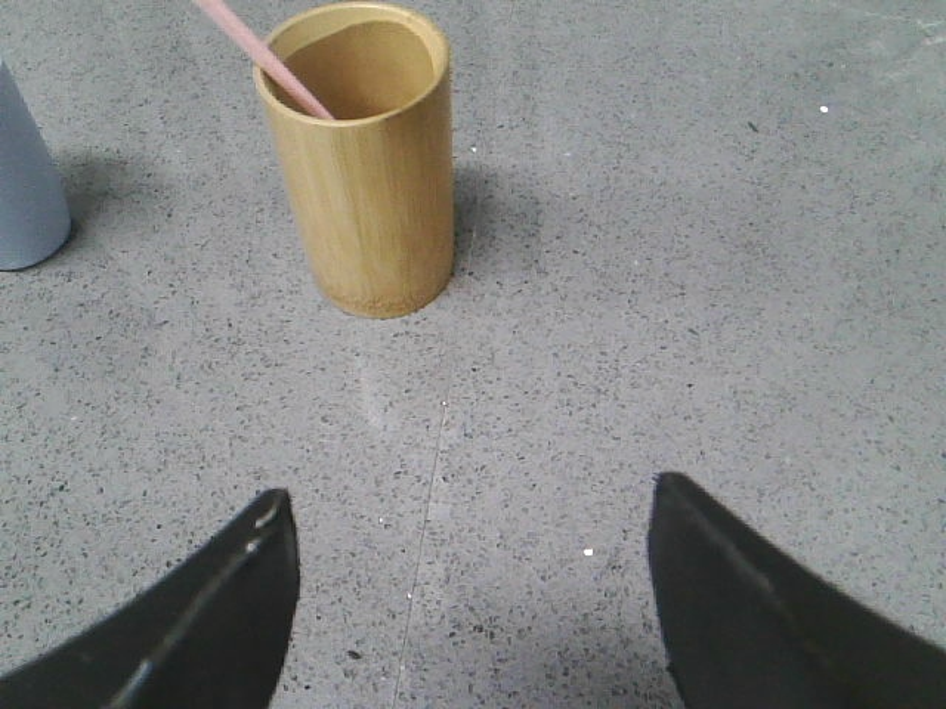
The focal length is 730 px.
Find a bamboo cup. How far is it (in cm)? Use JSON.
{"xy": [370, 173], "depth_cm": 29.9}
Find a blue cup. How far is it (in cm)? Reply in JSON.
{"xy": [34, 213], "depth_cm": 37.7}
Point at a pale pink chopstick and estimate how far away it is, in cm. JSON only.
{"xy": [241, 36], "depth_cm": 28.1}
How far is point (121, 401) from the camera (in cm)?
35.5
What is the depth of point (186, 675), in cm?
7.3
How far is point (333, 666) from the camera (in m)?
0.29
